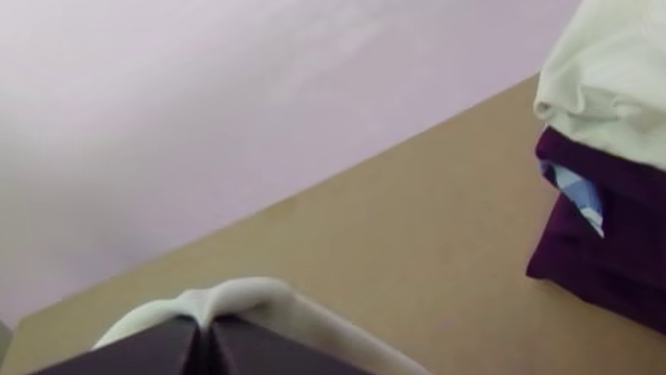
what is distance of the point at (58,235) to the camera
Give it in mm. 831mm
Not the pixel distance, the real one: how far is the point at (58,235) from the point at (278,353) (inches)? 35.4in
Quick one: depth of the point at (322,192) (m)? 0.550m
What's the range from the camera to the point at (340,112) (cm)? 65.2cm
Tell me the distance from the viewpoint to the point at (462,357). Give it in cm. 34.3cm
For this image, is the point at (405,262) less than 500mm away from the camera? yes
